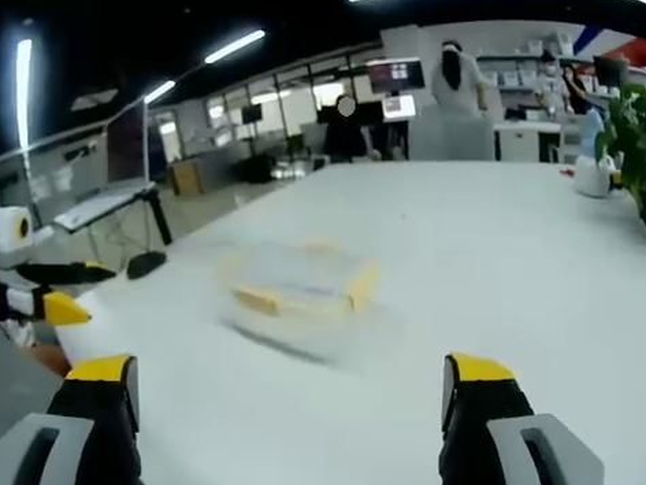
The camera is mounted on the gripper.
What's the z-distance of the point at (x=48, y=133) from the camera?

roughly 315.3 centimetres

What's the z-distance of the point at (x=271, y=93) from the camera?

roughly 510.0 centimetres

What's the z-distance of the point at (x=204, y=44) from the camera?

roughly 380.2 centimetres

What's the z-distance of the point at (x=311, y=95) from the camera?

roughly 508.1 centimetres

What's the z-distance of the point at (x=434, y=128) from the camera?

roughly 137.5 centimetres

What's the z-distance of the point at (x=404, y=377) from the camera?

roughly 24.0 centimetres

